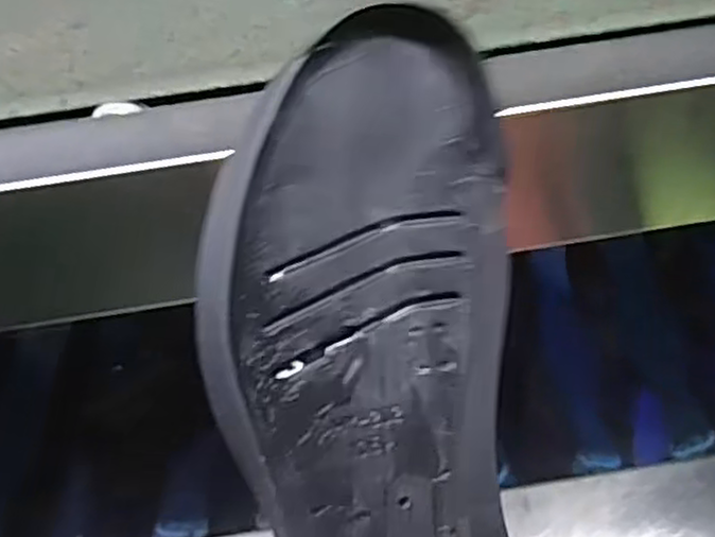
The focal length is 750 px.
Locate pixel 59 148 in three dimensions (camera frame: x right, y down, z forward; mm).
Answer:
(-132, -57, 361)

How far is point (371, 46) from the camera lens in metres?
0.280

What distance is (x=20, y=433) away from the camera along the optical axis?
801mm

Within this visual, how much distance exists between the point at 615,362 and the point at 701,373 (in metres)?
0.089

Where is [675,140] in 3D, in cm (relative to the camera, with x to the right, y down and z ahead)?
(31.6, -12.8, 70.2)

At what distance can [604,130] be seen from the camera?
0.722 metres

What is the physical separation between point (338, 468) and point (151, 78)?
22.7 centimetres

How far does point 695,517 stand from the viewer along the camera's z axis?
60.5 cm

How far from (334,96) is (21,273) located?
435 millimetres

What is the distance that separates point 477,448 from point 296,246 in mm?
99

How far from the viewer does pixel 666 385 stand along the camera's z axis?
30.40 inches

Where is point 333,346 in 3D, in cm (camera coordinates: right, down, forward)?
(-0.7, 2.6, 27.7)

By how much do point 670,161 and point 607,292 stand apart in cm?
16.3

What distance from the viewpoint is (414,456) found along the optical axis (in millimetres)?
280

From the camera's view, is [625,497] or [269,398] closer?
[269,398]

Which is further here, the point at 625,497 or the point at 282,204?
the point at 625,497

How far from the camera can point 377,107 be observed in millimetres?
284

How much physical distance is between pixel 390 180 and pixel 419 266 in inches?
1.39

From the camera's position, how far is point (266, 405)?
26.3 centimetres

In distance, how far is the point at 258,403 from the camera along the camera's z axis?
0.262m
